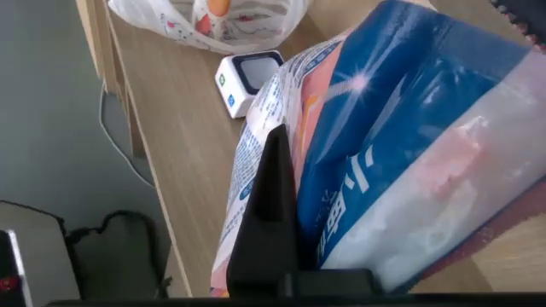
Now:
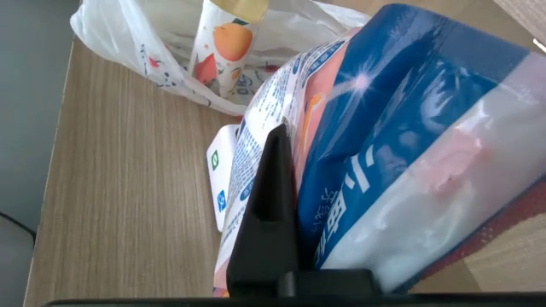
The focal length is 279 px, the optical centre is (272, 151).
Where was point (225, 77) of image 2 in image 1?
[217, 28]
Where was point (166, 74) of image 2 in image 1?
[180, 31]
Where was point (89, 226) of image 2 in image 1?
[164, 121]
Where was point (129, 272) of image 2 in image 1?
[191, 140]
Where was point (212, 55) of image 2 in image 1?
[207, 14]
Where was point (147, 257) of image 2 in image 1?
[198, 134]
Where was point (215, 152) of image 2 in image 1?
[221, 74]
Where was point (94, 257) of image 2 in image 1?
[172, 134]
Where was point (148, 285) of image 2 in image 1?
[202, 145]
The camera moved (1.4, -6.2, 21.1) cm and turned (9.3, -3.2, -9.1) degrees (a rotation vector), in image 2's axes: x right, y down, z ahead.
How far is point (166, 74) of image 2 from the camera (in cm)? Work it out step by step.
Match in image 1: (180, 31)
Lens distortion: small
Corrected for the turn = (180, 31) rotated by (-9.3, 3.2, 9.1) degrees = (217, 72)
Disparity in x = 217 - 166 = 51 px
Pixels from centre = 217 - 272 = -55 px
Depth = (focal length * move right - pixels from centre * move ahead) / disparity = (279 * 1.4 - (-55) * 21.1) / 51 = (390.6 - (-1160.5)) / 51 = 1551.1 / 51 = 30.4 cm
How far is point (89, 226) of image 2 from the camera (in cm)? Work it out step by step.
Match in image 1: (164, 121)
Lens distortion: small
Corrected for the turn = (164, 121) rotated by (-9.3, 3.2, 9.1) degrees = (185, 151)
Disparity in x = 185 - 89 = 96 px
Pixels from centre = 185 - 272 = -87 px
Depth = (focal length * move right - pixels from centre * move ahead) / disparity = (279 * 1.4 - (-87) * 21.1) / 96 = (390.6 - (-1835.7)) / 96 = 2226.3 / 96 = 23.2 cm
